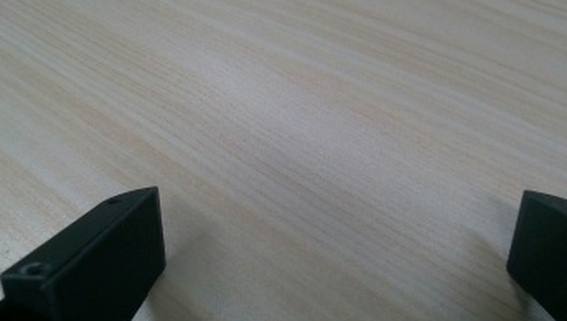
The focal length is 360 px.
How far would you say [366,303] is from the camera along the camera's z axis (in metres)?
0.092

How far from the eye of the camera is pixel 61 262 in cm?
5.5

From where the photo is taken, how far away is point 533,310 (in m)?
0.089

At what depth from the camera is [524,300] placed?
0.091 metres

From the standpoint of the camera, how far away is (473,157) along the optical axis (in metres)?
0.110

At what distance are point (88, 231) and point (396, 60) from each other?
11.3 centimetres

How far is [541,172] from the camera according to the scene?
0.350 feet

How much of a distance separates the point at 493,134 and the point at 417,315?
0.064 metres

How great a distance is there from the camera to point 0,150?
0.392 feet

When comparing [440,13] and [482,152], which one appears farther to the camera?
[440,13]

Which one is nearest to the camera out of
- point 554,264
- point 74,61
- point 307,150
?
point 554,264

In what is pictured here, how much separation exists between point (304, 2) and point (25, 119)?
0.364 feet

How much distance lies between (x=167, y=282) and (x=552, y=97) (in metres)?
0.139

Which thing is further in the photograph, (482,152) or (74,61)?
(74,61)

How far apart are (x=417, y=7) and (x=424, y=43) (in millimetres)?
20

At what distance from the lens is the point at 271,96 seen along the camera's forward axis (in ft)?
0.412

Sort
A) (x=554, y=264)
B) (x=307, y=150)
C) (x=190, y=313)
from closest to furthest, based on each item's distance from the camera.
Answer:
1. (x=554, y=264)
2. (x=190, y=313)
3. (x=307, y=150)

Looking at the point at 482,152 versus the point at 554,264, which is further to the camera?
the point at 482,152

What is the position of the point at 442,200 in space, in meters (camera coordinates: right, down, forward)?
(0.048, 0.012, 0.105)

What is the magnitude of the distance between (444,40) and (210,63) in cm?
8.9

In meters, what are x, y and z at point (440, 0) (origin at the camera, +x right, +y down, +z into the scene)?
(0.065, -0.066, 0.146)

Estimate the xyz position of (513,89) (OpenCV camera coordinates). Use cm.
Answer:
(8.1, -2.5, 12.2)

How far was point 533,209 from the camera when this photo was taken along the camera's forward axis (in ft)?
0.239
